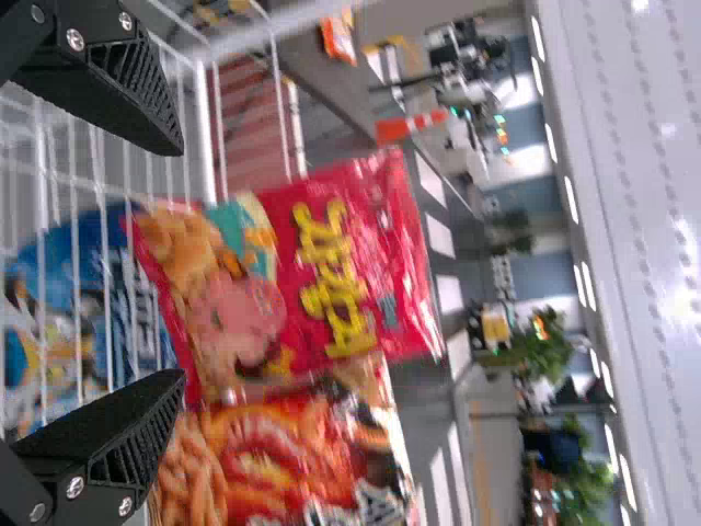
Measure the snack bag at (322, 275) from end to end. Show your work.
Real span: about 23.3 cm
Endpoints: (166, 316), (425, 249)
Span in pixels = sqrt((425 - 166)^2 + (316 - 249)^2) = 268 px
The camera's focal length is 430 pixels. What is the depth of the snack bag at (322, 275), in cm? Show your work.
Depth = focal length * real span / span in pixels = 430 * 23.3 / 268 = 37.4 cm
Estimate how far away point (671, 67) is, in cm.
30.6
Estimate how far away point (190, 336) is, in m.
0.36
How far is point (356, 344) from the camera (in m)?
0.36
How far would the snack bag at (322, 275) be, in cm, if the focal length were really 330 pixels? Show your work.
Depth = focal length * real span / span in pixels = 330 * 23.3 / 268 = 28.7 cm
